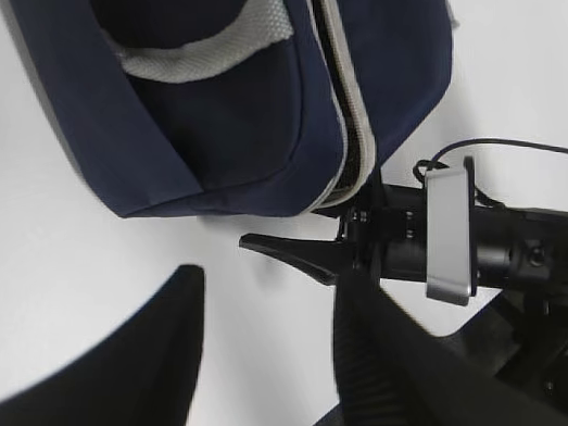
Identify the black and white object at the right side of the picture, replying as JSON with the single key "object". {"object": "robotic hand or gripper"}
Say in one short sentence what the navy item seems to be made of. It seems to be made of fabric.
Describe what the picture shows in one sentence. A navy fabric item with grey mesh strips, possibly a bag, lies on a white surface beside a black and white robotic hand, with two blurry dark gripper fingers in the foreground.
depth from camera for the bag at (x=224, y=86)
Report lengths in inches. Approximately 8.0 inches.
